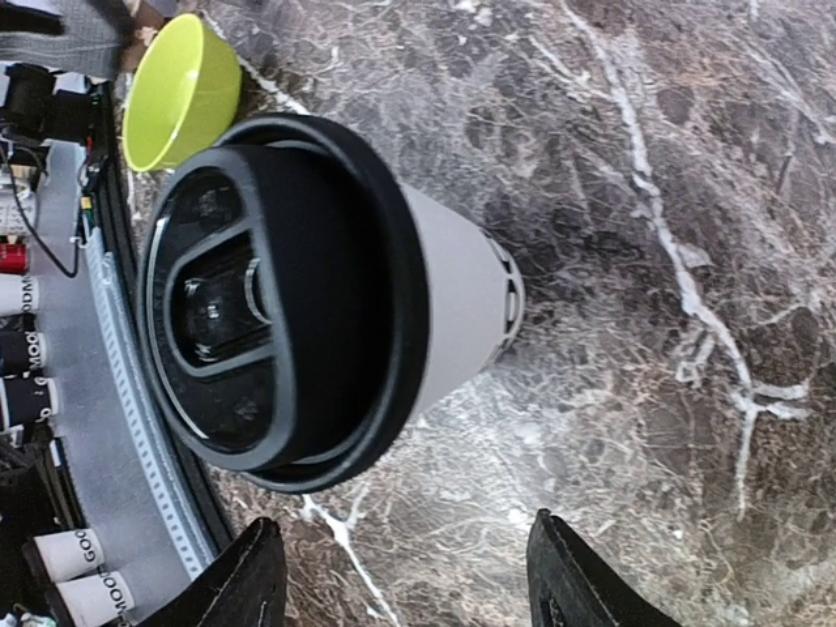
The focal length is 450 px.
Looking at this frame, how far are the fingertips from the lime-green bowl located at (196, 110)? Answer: 250 millimetres.
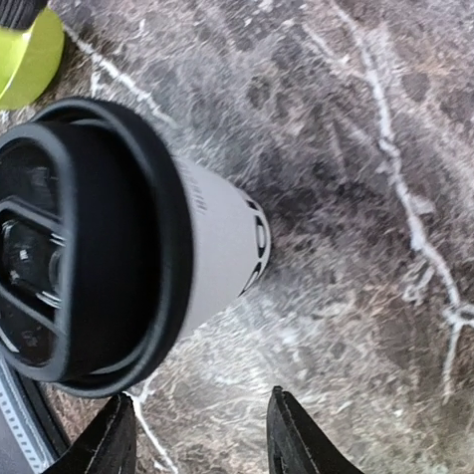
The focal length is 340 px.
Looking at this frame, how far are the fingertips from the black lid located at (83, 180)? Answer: 73 millimetres.
